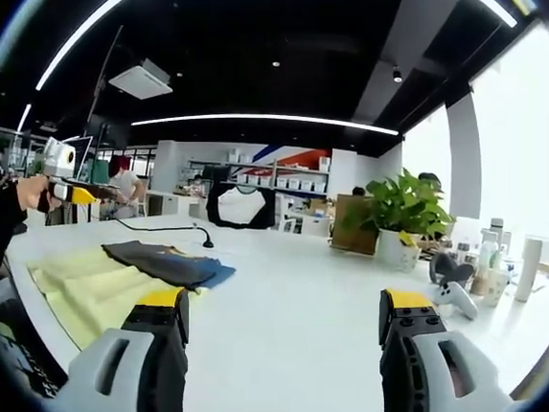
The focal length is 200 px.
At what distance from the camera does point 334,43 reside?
1879mm

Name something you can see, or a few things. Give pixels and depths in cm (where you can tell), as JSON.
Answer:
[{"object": "white controller", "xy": [451, 294]}, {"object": "potted plant", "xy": [401, 216], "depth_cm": 58.4}, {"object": "black-and-white shirt", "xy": [240, 206], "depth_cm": 133.0}, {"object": "garment", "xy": [85, 286]}, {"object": "white table", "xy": [296, 326], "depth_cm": 27.3}]

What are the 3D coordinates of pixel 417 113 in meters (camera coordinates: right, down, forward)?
(2.580, -1.677, 2.713)

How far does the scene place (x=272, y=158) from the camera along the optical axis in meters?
5.579

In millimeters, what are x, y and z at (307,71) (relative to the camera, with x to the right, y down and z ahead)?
(490, -2120, 2646)

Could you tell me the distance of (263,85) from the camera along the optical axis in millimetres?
3251

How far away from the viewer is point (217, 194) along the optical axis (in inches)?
53.27

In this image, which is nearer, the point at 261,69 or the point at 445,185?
the point at 445,185

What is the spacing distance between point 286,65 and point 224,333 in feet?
10.876

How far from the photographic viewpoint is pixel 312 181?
5240 millimetres

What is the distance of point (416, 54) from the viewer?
4.481 ft

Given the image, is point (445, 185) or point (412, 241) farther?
point (445, 185)

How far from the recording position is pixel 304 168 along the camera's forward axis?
17.557 feet

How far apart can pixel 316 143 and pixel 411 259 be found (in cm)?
533.0

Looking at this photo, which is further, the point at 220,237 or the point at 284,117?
the point at 284,117

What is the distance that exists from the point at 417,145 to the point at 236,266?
3942mm

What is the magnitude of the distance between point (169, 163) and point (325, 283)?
6.524 meters

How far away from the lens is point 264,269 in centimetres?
52.5
